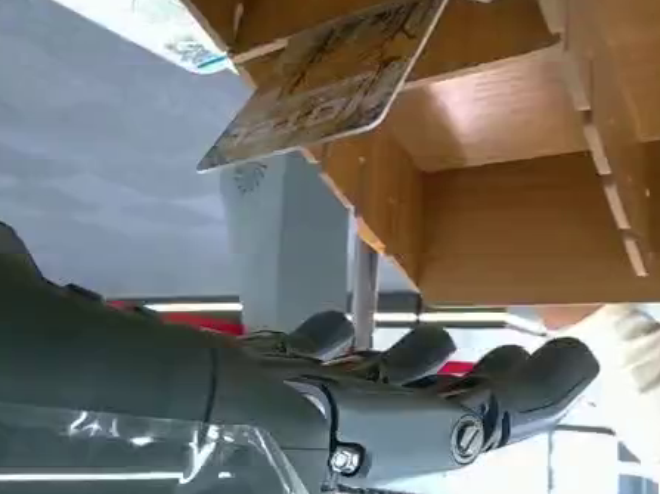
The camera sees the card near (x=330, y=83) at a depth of 148 mm.
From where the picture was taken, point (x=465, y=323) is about 5674 mm away.
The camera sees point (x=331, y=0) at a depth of 167 mm.
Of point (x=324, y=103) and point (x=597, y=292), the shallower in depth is point (x=324, y=103).
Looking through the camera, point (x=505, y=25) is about 161 mm away.
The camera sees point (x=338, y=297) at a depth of 1293 mm.
